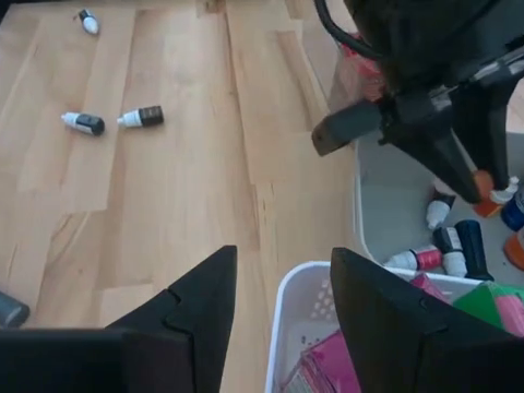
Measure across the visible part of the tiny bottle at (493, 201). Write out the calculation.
Physical span ≈ 4.7 cm
Opposite edges: (480, 215), (517, 178)
Span in the image = √((517 - 480)² + (215 - 178)²) = 52 px
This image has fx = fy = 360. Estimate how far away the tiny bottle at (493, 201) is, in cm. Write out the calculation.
Depth = focal length · physical span / span in the image = 360 · 4.7 / 52 = 32.5 cm
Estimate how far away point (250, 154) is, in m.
0.373
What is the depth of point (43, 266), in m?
0.301
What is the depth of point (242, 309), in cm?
28.1
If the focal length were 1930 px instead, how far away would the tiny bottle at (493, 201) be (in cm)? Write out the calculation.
Depth = focal length · physical span / span in the image = 1930 · 4.7 / 52 = 174.4 cm
